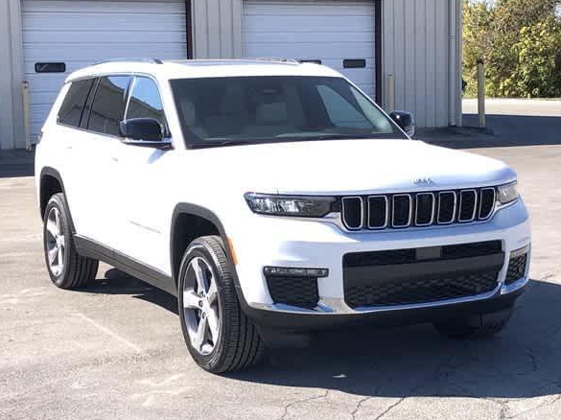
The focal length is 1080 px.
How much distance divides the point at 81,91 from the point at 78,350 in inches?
103

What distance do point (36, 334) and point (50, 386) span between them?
1.25 meters

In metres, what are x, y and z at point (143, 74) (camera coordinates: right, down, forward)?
(-0.92, -0.91, 7.25)

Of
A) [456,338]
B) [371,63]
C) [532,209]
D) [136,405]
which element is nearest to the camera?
[136,405]

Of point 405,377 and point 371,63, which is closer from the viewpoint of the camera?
point 405,377

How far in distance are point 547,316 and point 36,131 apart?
14.4 meters

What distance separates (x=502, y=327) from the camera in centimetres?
648

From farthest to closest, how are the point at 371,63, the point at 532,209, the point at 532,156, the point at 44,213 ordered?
the point at 371,63 → the point at 532,156 → the point at 532,209 → the point at 44,213

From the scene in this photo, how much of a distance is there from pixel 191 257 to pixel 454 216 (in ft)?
4.78

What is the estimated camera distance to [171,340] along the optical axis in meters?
6.68

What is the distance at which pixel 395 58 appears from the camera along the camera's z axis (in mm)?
23305

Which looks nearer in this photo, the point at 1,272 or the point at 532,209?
the point at 1,272

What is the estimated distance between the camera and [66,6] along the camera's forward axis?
65.0ft

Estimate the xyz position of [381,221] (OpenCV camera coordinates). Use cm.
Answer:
(51, 6, 550)

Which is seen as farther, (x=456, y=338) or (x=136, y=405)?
(x=456, y=338)

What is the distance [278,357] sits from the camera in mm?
6249

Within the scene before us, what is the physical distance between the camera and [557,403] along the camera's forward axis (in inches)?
209

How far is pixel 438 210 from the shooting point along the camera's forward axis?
5.64 metres

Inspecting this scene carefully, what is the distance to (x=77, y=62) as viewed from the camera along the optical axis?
20056mm

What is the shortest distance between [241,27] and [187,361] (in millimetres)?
15951

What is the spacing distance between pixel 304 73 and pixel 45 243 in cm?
268

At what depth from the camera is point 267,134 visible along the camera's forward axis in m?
6.69

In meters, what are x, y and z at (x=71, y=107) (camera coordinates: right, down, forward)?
(-1.64, -0.80, 8.49)
